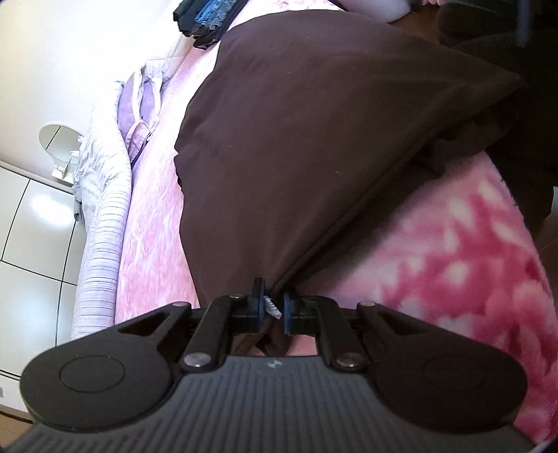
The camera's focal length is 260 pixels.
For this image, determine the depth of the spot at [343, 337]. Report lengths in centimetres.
7.1
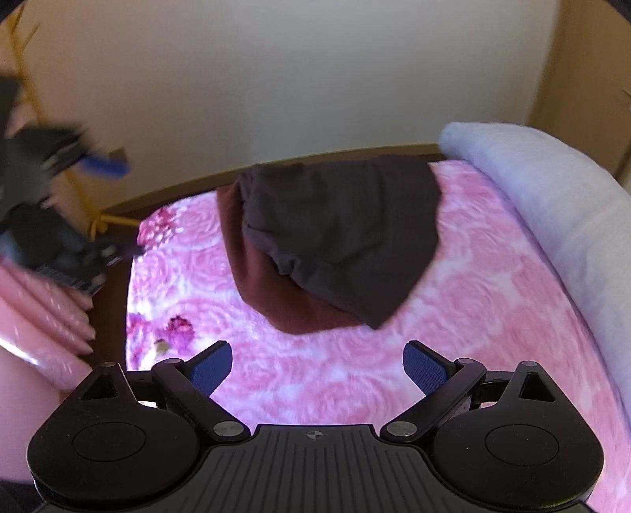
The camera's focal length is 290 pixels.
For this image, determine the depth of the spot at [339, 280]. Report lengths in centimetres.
41.8
